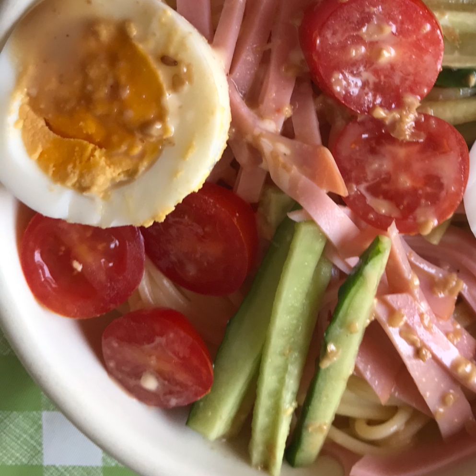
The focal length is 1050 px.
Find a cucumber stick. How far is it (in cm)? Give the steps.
Position in the image: (287, 345)
Opposite edges: (261, 468), (312, 224)
Apparent span = √((312 − 261)² + (468 − 224)²) = 249 px
Actual span ≈ 6.0 cm
Distance from the camera = focal length × actual span ÷ apparent span = 1050 × 6.0 ÷ 249 = 25.3 cm
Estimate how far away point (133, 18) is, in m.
0.236
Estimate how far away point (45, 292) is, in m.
0.250
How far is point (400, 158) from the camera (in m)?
0.256
